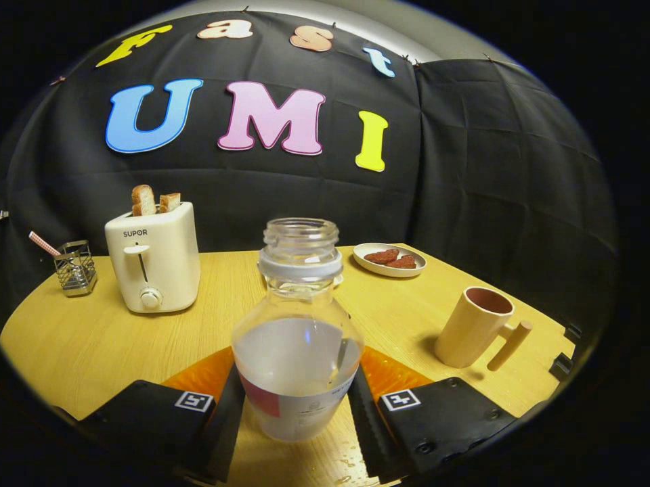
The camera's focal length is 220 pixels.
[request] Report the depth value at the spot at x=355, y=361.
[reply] 8.3 cm
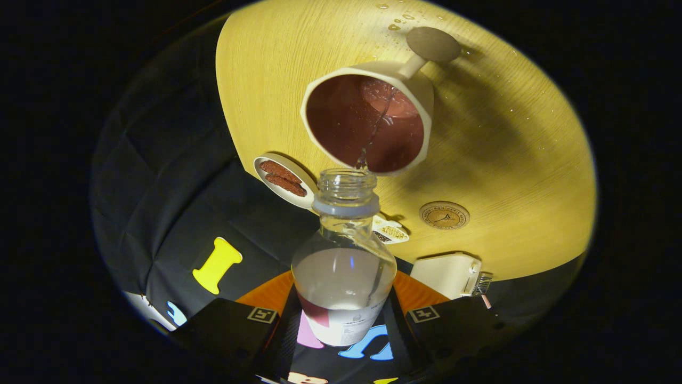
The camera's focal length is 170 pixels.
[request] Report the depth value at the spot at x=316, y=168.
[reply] 33.9 cm
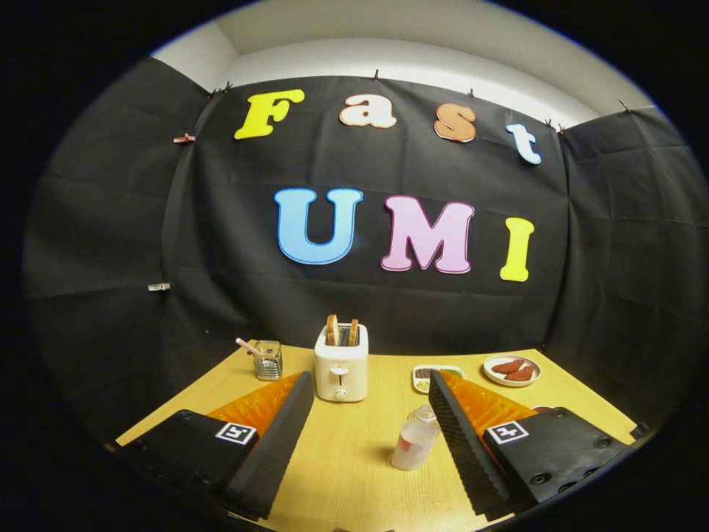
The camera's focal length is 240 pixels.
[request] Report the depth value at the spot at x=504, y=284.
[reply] 86.4 cm
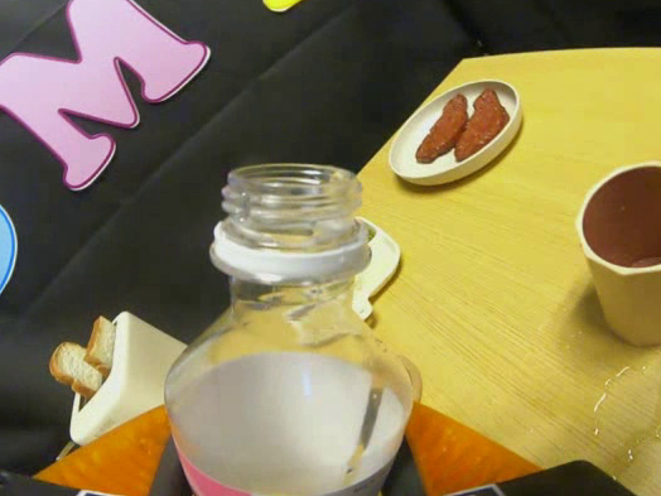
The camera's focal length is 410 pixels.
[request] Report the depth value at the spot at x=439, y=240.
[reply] 43.8 cm
